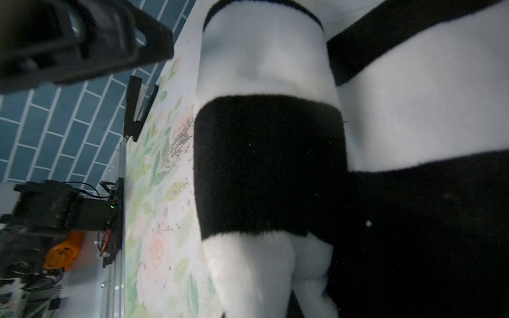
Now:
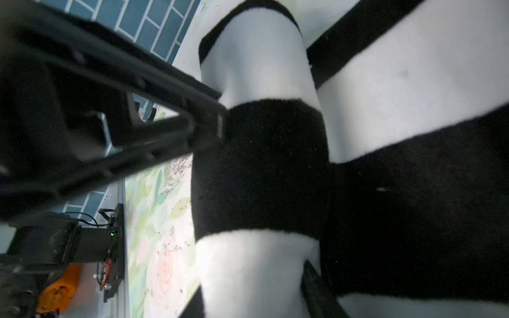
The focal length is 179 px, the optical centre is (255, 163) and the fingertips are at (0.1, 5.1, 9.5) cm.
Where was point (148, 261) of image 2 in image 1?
[143, 237]
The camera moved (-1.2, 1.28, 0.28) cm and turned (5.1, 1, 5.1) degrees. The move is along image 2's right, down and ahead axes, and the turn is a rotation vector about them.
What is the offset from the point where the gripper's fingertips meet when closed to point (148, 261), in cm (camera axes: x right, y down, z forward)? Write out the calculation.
In image 1: (143, 237)
Lens distortion: small
With the camera's turn undone = (143, 237) rotated by (-5.1, -1, -5.1) degrees = (142, 268)
Shift in y = 268 - 261 = 7 px, too small to triangulate
Depth ≈ 28.1 cm
Right of the camera ≈ -17.0 cm
Down from the camera ≈ 14.5 cm
Offset = (right, down, depth) - fingertips = (-17.0, 14.5, 28.1) - (0.1, 5.1, 9.5) = (-17.1, 9.4, 18.6) cm
Between the fingers? no
